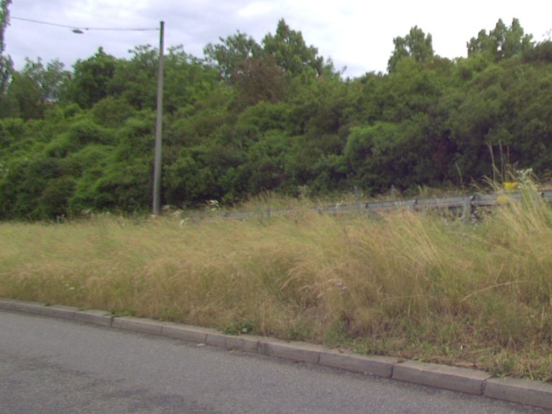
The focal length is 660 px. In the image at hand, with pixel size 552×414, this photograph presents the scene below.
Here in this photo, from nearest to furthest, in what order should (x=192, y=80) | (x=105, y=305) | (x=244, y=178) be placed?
(x=105, y=305) < (x=244, y=178) < (x=192, y=80)

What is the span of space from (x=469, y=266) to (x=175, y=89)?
50.8 m

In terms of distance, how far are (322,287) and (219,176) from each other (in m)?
28.5

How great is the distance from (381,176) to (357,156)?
1.61 m

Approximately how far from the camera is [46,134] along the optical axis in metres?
61.7

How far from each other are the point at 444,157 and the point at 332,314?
21446 millimetres

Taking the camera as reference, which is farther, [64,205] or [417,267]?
[64,205]

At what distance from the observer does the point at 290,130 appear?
3776 cm

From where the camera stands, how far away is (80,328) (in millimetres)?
10242

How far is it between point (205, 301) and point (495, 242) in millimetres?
4183

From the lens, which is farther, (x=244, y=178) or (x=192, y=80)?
(x=192, y=80)

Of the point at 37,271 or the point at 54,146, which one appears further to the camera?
the point at 54,146

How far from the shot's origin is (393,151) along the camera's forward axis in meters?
29.6

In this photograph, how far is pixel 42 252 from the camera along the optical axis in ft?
48.3

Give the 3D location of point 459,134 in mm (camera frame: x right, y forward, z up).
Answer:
(7565, 26409, 2935)

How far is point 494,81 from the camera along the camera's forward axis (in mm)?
30979

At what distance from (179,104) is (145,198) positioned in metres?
15.6

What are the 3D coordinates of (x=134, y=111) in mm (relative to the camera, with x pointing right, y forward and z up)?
(-11456, 58188, 7741)

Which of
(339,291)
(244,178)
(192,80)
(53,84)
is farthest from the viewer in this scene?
(53,84)

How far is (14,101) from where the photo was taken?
74937 mm

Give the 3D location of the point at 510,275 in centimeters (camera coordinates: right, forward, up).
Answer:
(251, 676, -72)

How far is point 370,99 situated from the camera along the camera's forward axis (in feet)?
117

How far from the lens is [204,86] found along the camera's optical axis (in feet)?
182
